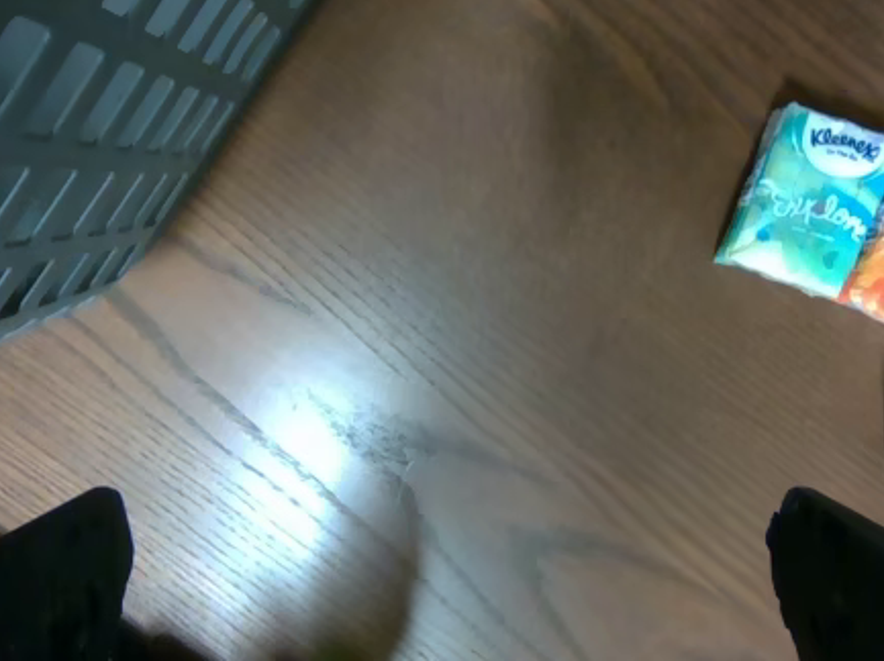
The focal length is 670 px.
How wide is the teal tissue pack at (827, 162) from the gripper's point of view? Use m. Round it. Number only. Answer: 0.05
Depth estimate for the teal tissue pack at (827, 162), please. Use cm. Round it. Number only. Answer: 28
